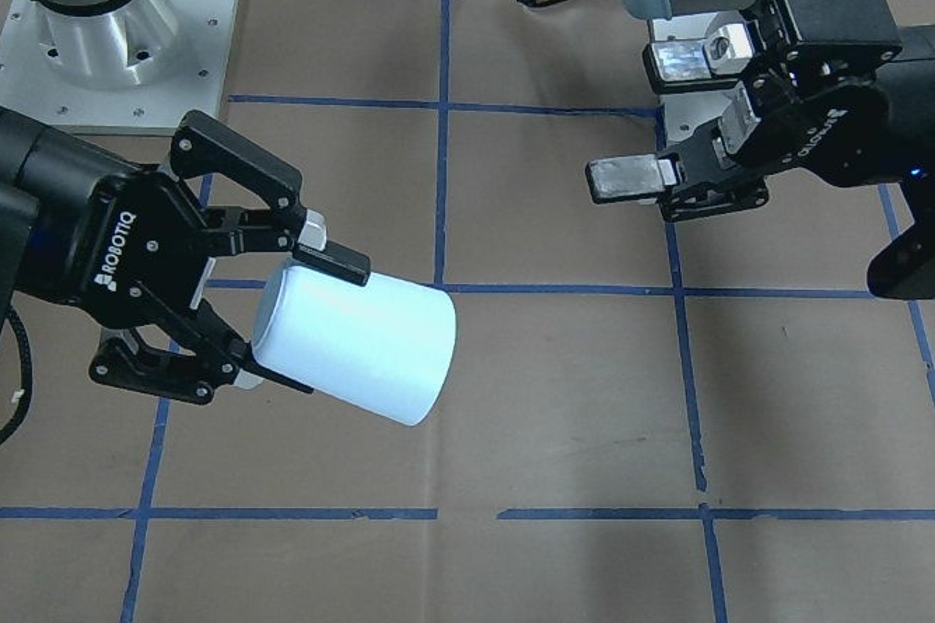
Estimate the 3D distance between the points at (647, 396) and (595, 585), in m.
0.19
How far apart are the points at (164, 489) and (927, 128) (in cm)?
67.8
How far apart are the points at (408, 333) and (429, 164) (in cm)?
59.8
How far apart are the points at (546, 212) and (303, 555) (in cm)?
43.5
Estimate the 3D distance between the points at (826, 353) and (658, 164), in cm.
51.8
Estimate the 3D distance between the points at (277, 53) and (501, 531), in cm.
62.5
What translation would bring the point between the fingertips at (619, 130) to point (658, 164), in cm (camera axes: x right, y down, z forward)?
2.6, 0.4, 5.2
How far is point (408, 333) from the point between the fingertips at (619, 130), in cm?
14.0
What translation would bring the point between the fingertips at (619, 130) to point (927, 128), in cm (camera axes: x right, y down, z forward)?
14.3, -0.3, 0.6
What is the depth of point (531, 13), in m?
1.16
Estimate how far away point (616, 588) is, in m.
0.83
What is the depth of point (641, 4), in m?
0.95
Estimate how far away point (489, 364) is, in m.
0.93
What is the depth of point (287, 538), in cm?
83.3
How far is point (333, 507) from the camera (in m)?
0.85
